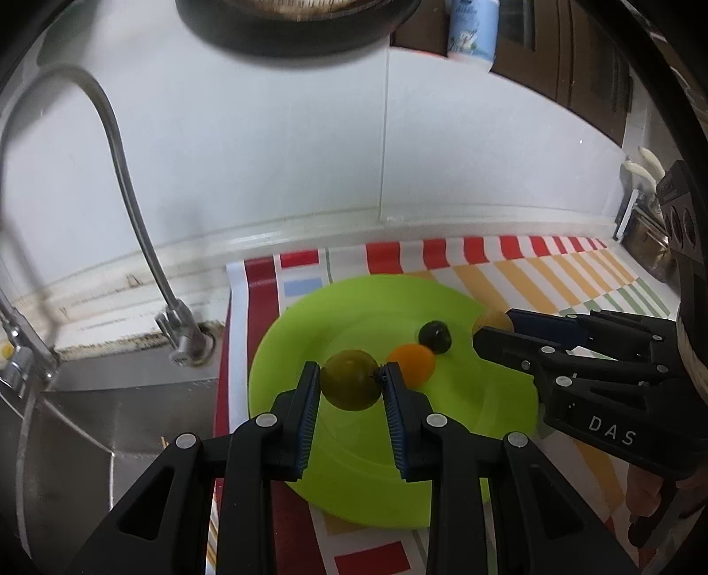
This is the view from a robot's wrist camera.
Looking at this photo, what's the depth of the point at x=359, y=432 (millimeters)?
roughly 167 mm
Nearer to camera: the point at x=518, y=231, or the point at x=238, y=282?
the point at x=238, y=282
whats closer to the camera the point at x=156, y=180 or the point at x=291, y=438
the point at x=291, y=438
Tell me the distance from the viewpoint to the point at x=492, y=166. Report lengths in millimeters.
roughly 290 mm
